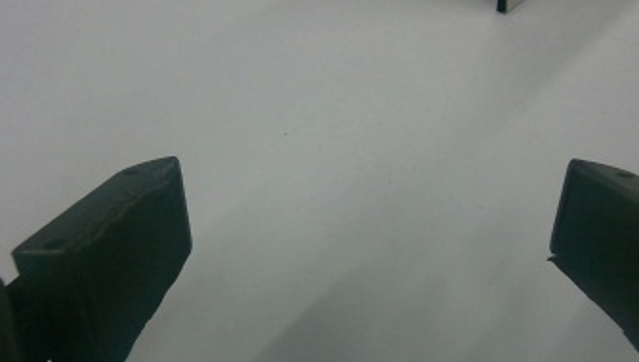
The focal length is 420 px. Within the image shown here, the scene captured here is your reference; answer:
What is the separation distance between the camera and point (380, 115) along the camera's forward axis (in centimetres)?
17.3

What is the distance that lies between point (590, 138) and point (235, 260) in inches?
5.49

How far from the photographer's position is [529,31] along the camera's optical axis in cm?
19.5

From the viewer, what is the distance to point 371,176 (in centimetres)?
15.5

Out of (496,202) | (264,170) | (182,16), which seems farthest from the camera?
(182,16)

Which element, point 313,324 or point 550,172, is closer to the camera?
point 313,324

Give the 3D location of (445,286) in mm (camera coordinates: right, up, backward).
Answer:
(39, -33, -125)

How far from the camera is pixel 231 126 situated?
0.18 meters

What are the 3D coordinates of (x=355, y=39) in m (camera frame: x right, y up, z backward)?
(0.018, 0.070, -0.205)

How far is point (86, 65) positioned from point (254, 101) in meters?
0.10

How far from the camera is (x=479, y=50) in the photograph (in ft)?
0.62

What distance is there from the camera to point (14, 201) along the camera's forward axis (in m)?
0.17

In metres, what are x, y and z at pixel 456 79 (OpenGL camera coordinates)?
(0.061, 0.045, -0.181)

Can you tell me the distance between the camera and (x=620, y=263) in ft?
0.24

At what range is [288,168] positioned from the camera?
16.1 centimetres

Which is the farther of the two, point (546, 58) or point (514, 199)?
point (546, 58)

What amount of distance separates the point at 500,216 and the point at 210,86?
0.14 meters

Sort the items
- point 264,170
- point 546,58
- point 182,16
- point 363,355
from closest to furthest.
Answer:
point 363,355 → point 264,170 → point 546,58 → point 182,16

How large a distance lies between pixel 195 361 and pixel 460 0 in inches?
8.12

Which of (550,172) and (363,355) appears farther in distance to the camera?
(550,172)

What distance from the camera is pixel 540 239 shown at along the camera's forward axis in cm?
13.0

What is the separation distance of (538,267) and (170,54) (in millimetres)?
192

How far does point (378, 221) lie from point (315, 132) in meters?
0.05
